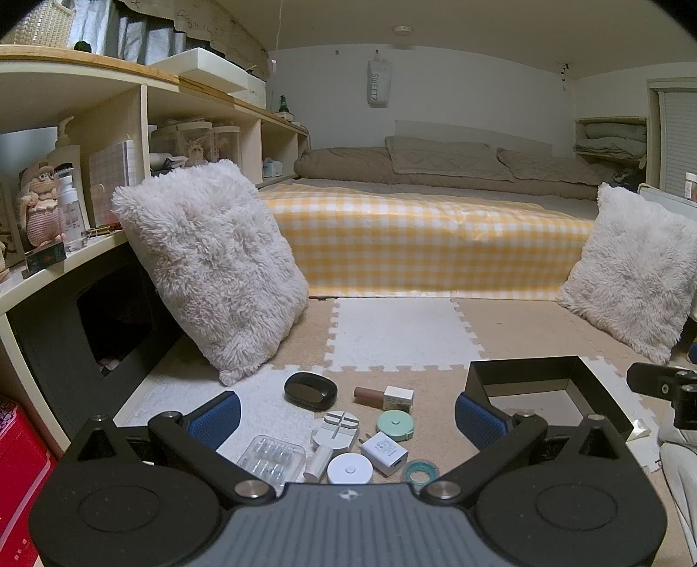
Has pixel [578, 469] got more than 9 cm of space between it and the camera?
No

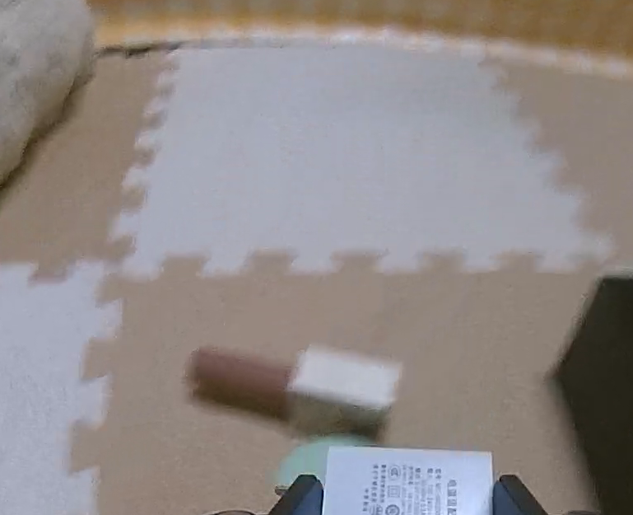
Has pixel [516, 333] got more than 55 cm of space between it and the camera?
No

